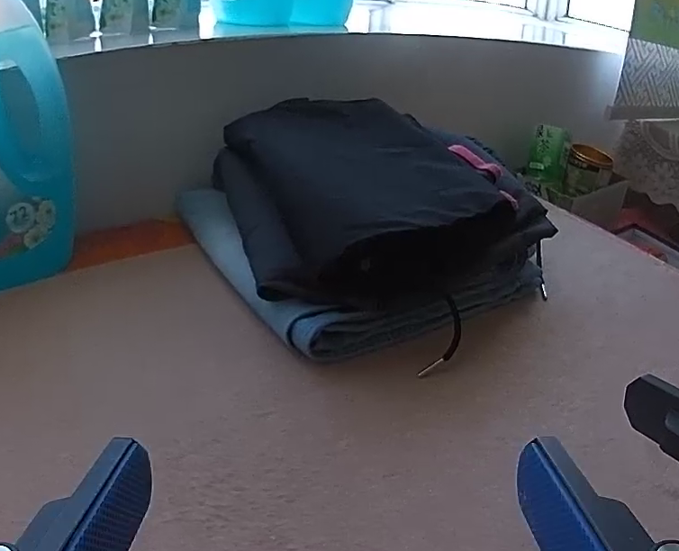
From the camera's point of view, is the spot at (378,85) more than 1.3 m away? Write 1 for yes and 0 for no. -> 0
Is the spot at (12,120) in front of the spot at (131,178), as seen from the camera? Write 1 for yes and 0 for no. -> 1
When you look at this picture and think about how far things are from the camera, which would you say is nearer, the spot at (583,140) or the spot at (527,343)? -> The spot at (527,343).
The spot at (133,430) nearer to the lens than the spot at (386,334)? Write 1 for yes and 0 for no. -> 1
In the actual world, the spot at (583,140) is how far from the spot at (527,343) (m)? -> About 0.691 m.
What is the distance between the spot at (133,430) and the spot at (12,120), measured point to point (m)? -> About 0.278 m.
